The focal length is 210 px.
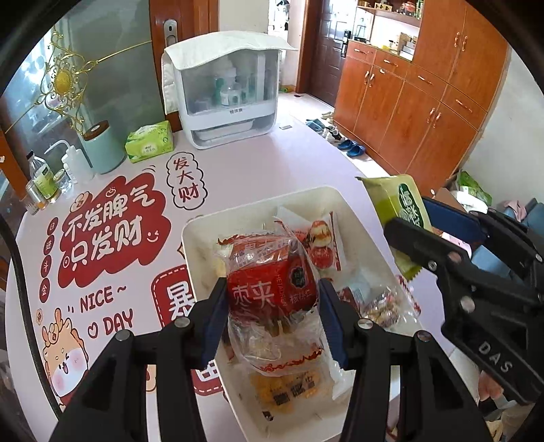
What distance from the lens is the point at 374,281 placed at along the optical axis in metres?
0.270

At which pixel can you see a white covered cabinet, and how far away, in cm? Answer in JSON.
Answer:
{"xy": [224, 92], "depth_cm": 40.0}

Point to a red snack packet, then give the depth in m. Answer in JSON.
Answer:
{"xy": [272, 289], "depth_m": 0.091}

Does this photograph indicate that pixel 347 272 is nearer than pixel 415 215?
No

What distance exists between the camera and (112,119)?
17.05 inches

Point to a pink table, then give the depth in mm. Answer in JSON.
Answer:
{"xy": [258, 170], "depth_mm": 455}

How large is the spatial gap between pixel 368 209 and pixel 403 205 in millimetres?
330

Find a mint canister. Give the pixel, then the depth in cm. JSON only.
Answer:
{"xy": [102, 146], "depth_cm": 38.7}

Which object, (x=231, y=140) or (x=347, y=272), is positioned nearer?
(x=347, y=272)

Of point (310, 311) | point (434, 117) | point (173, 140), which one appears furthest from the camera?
point (434, 117)

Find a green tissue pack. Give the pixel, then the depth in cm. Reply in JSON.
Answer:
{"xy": [148, 141], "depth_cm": 43.8}

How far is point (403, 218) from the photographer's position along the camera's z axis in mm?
104

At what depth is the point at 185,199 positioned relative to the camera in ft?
1.306

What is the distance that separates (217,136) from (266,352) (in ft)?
1.681

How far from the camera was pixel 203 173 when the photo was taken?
444 mm

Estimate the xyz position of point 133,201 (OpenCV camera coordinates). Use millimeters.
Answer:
(-306, -64, 390)

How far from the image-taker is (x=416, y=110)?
108.3 cm

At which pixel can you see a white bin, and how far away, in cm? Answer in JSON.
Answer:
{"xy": [194, 245], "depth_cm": 28.2}

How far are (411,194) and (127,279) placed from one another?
1.303 feet

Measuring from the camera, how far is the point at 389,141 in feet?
4.772

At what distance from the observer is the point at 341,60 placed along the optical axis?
71.94 inches

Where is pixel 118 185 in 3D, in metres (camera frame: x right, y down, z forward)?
(-0.385, -0.114, 0.419)

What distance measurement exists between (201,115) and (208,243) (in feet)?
0.979
